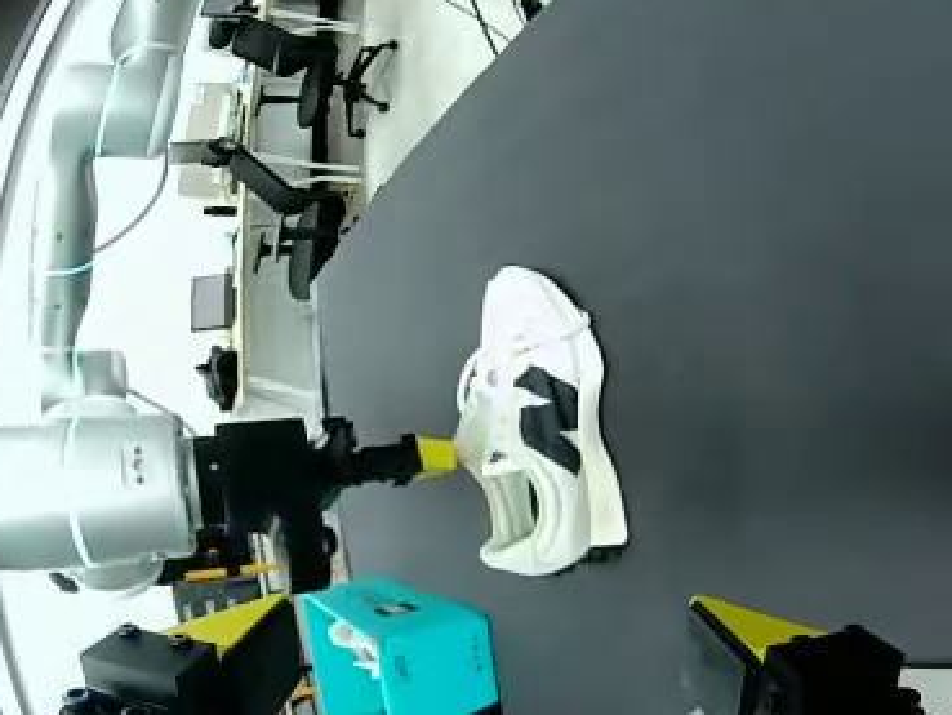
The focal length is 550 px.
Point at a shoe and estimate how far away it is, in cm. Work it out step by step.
Position in the image: (530, 388)
Endpoints: (510, 266), (552, 571)
Apparent size = √((552 − 510)² + (571 − 266)²) = 308 px
Actual size ≈ 28.0 cm
Depth = focal length × actual size ÷ apparent size = 550 × 28.0 ÷ 308 = 50.0 cm
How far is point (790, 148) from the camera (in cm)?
31.1
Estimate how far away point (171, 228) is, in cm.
307.8
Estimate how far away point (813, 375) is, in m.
0.316
